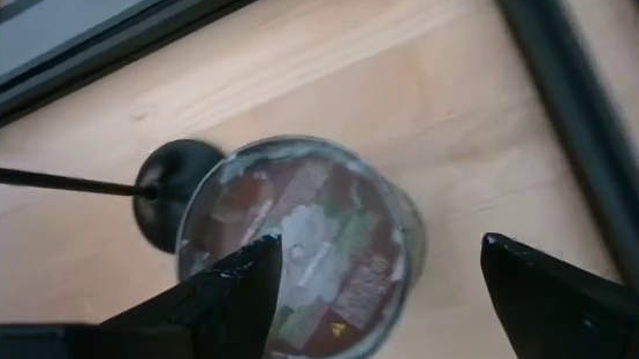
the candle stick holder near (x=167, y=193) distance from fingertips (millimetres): 150
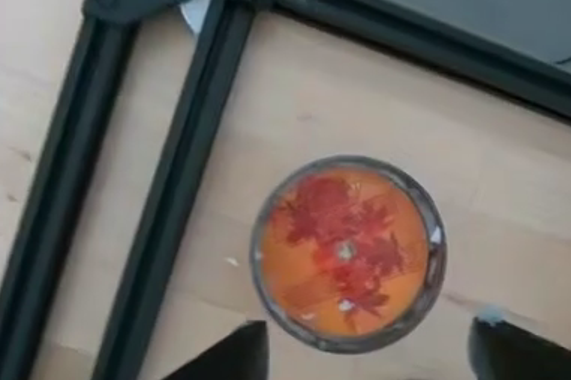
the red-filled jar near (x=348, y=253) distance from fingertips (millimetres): 98
